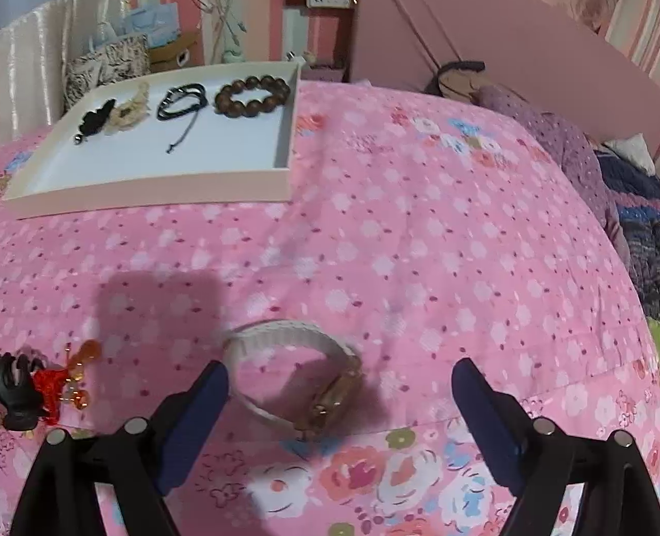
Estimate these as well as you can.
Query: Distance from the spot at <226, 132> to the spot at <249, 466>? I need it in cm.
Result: approximately 30.0 cm
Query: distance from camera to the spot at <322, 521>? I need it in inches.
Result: approximately 4.8 in
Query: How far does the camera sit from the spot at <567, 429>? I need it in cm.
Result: approximately 15.0 cm
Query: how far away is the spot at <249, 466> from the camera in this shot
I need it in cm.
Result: approximately 13.8 cm
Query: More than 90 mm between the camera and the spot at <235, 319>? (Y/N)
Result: Y
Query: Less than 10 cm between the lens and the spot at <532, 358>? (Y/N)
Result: N
